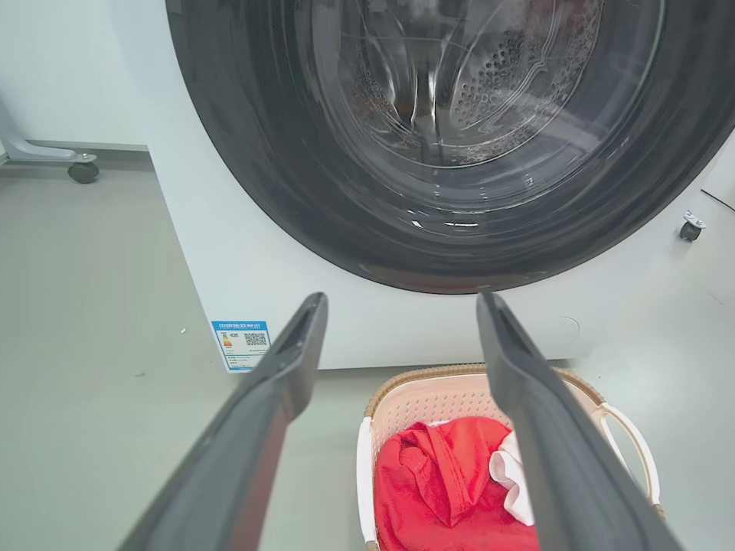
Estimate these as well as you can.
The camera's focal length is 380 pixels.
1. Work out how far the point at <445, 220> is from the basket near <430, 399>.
227 millimeters
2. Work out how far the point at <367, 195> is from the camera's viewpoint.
398 millimeters
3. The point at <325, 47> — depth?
333 millimeters
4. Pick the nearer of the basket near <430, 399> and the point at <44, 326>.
the basket near <430, 399>
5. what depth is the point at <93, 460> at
469 millimeters
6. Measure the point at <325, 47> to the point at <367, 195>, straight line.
136 millimeters
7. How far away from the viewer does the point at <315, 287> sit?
487 millimeters
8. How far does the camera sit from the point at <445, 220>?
420 millimeters
